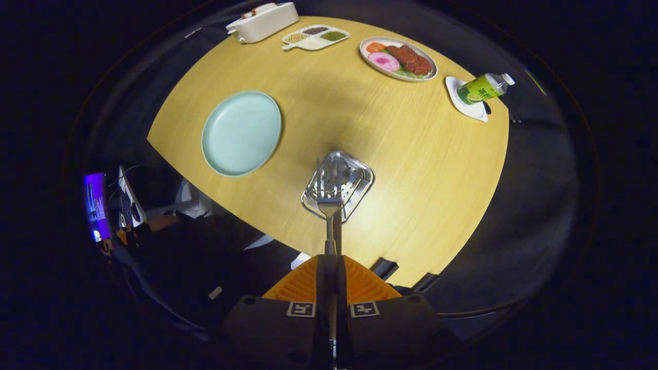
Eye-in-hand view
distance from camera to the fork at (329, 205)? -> About 174 mm
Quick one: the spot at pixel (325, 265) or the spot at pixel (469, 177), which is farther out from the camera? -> The spot at pixel (469, 177)
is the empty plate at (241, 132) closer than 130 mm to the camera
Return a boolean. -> False
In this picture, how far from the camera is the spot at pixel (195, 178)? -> About 324 mm
